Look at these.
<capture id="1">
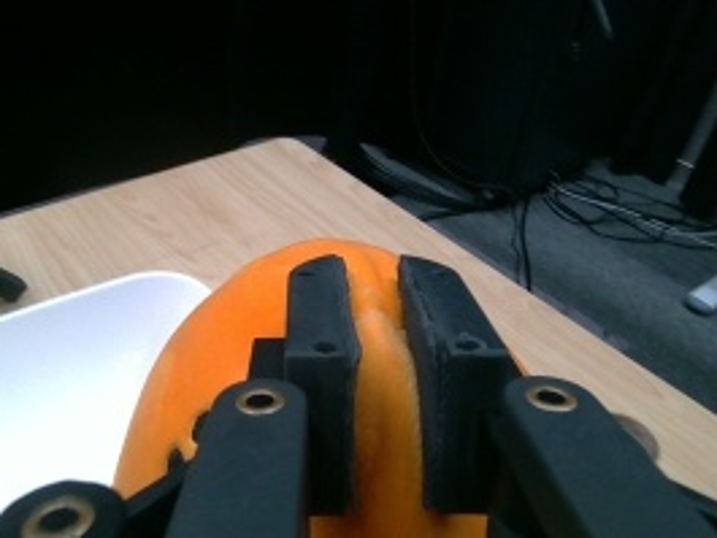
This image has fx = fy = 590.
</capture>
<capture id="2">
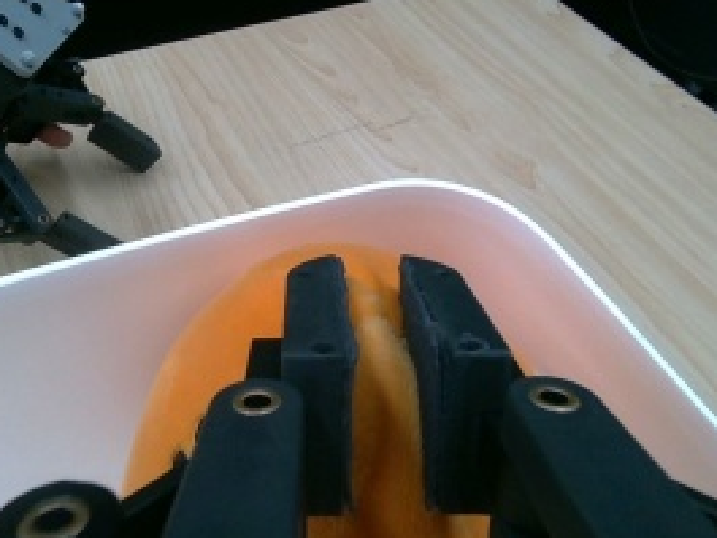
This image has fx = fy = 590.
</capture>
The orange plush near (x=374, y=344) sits 0.09 m from the camera.
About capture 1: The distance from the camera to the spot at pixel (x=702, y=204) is 1.99 m.
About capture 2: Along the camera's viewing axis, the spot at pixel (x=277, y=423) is 0.07 m out.
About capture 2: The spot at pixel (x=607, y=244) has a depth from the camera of 0.36 m.
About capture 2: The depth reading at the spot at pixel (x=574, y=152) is 0.41 m.
